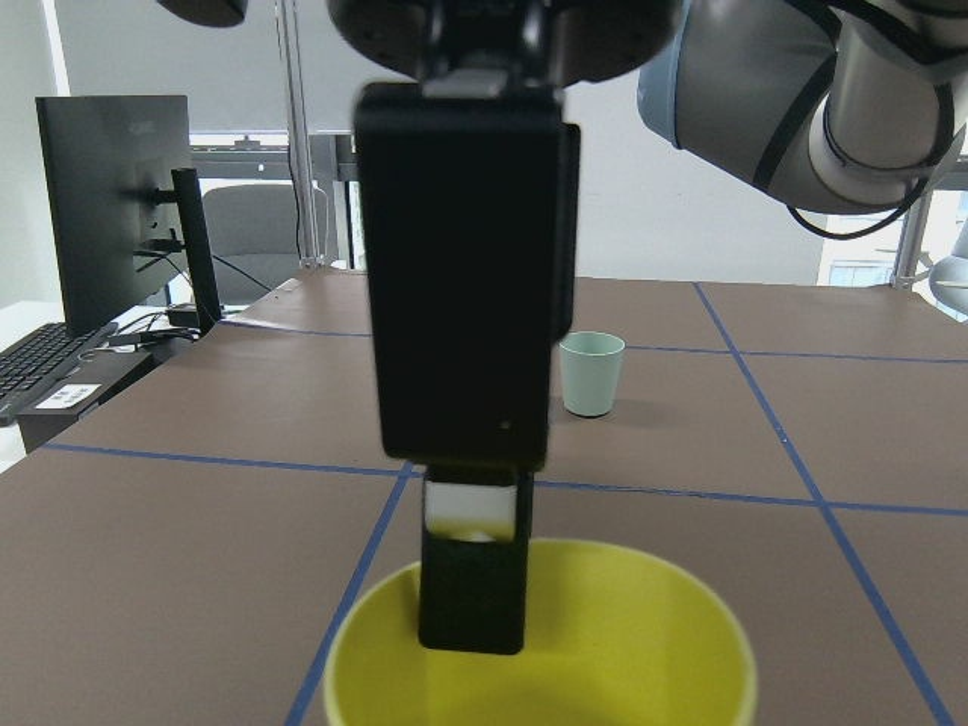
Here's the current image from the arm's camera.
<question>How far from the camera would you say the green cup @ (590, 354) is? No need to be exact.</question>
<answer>About 795 mm.</answer>
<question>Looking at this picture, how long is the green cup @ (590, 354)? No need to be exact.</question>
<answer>About 106 mm.</answer>
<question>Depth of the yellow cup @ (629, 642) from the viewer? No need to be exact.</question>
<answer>About 183 mm.</answer>
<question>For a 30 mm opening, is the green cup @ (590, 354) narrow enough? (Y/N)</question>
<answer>N.</answer>
